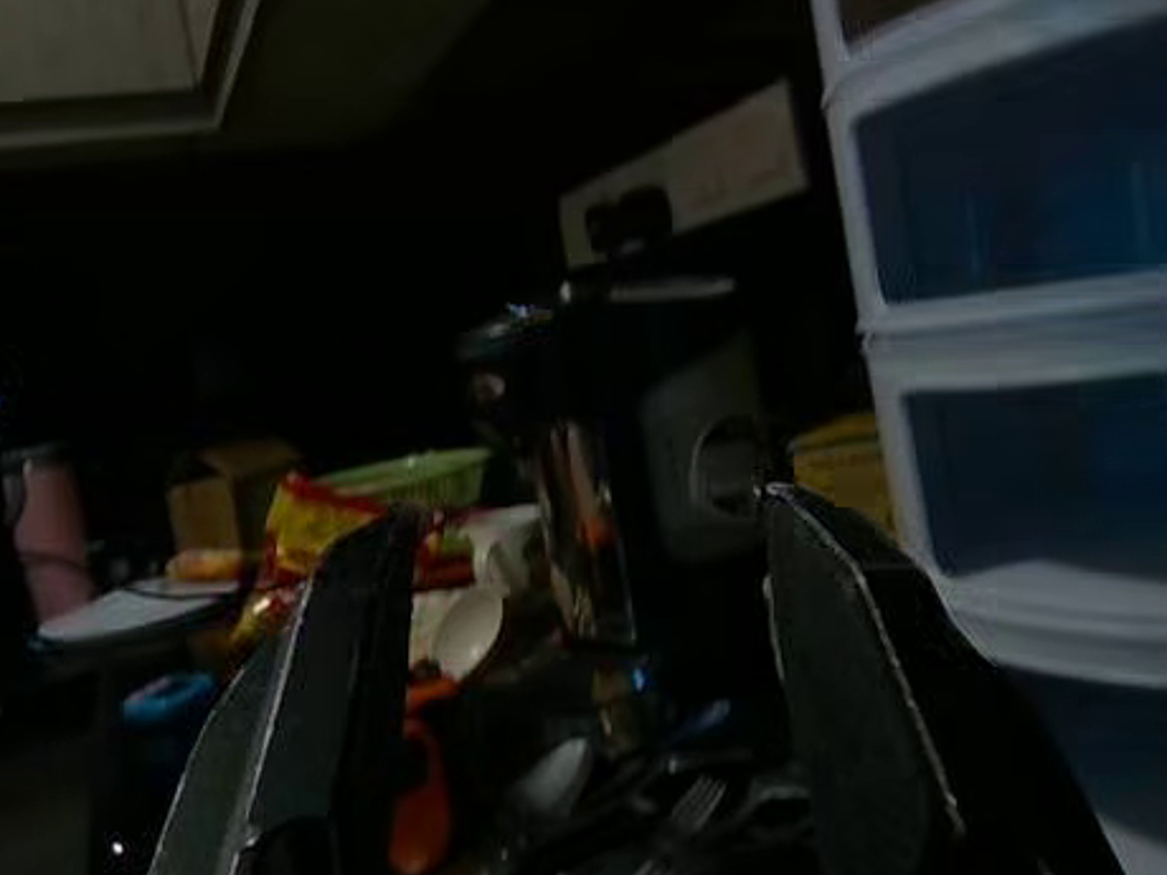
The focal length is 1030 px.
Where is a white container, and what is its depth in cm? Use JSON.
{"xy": [1059, 536], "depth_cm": 41.7}
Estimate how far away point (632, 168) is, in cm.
96.5
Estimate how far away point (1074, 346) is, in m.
0.339
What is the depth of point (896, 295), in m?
0.405
